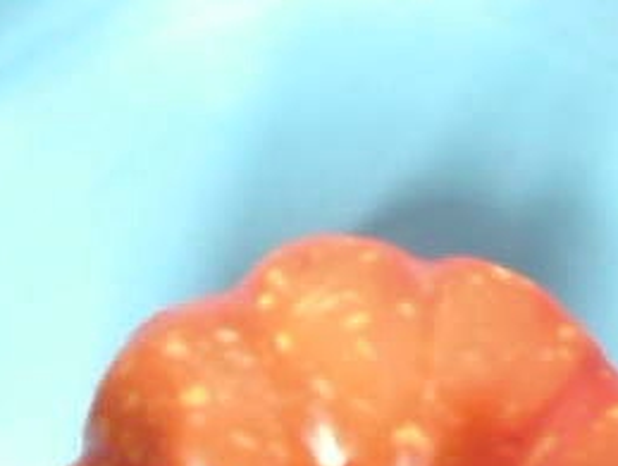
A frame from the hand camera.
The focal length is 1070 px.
- camera to point (342, 419) distance pls
- It's 10.7 cm away.
- Tell me: point (242, 65) or point (125, 421), which is nearer the camera?
- Point (125, 421), I think.
- Point (261, 335) is it farther from camera than point (103, 354)? Return a boolean.
- false
- Give the 3D distance separating point (404, 1) and point (242, 65).
- About 2.7 cm, straight-line.
